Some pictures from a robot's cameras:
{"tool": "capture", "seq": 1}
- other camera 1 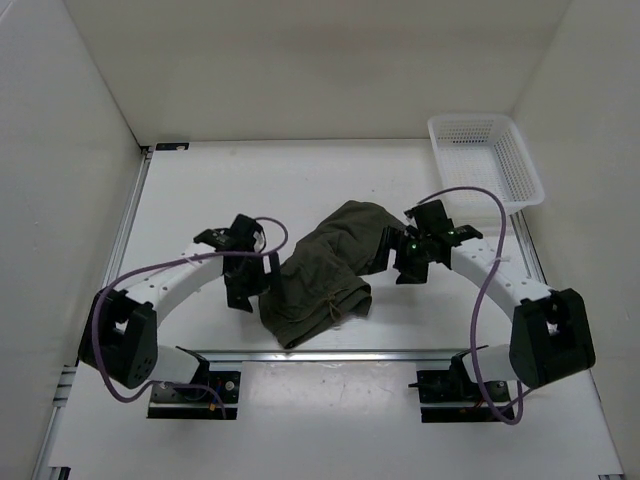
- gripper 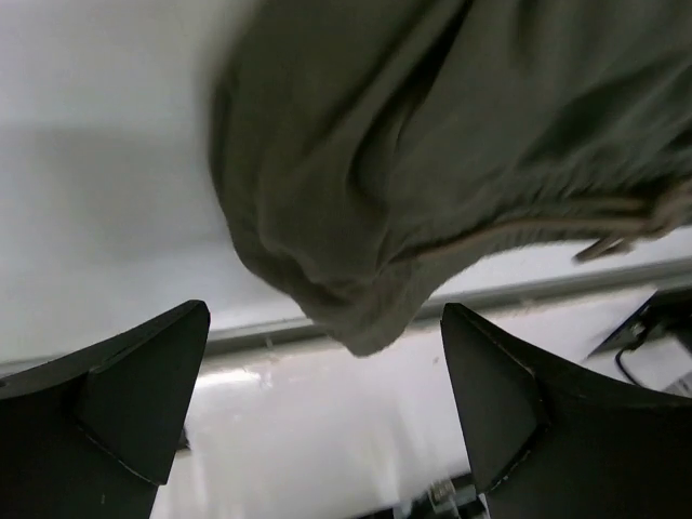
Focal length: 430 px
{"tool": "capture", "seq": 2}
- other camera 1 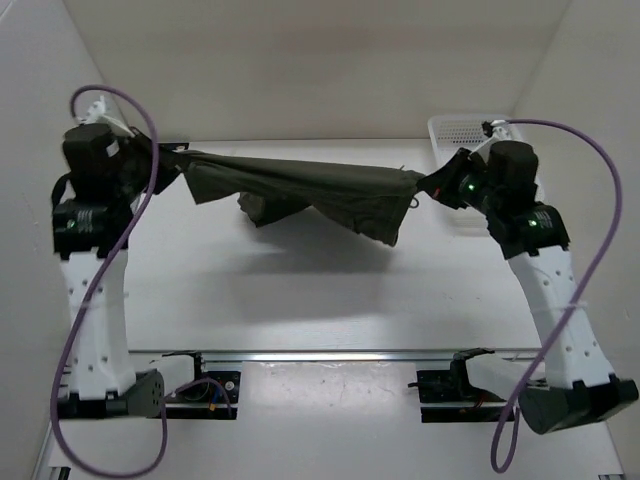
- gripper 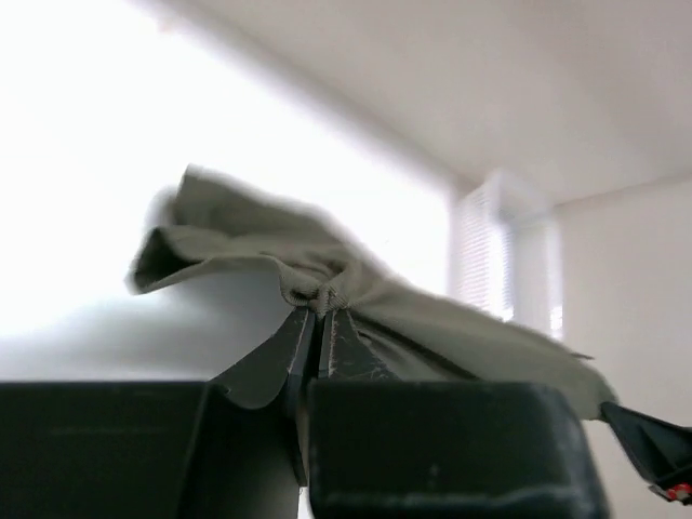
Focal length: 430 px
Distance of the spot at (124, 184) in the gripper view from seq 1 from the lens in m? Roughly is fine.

About 0.16 m

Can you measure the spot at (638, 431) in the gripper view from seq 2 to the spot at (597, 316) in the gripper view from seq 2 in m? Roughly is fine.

About 0.50 m

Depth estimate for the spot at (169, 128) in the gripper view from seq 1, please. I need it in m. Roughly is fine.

About 0.14 m

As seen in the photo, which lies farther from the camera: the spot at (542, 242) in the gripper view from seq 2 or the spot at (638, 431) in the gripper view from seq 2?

The spot at (542, 242) in the gripper view from seq 2

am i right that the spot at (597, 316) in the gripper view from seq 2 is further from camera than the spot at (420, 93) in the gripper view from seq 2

Yes

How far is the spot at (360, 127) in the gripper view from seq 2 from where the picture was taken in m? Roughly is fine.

About 0.77 m

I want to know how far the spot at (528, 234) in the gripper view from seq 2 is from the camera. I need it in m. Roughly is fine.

About 1.02 m

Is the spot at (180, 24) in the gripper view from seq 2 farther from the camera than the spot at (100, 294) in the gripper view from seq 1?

Yes

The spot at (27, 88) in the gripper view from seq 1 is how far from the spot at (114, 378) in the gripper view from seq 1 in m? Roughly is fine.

About 0.09 m

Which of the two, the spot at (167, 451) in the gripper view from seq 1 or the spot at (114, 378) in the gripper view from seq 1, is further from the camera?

The spot at (167, 451) in the gripper view from seq 1

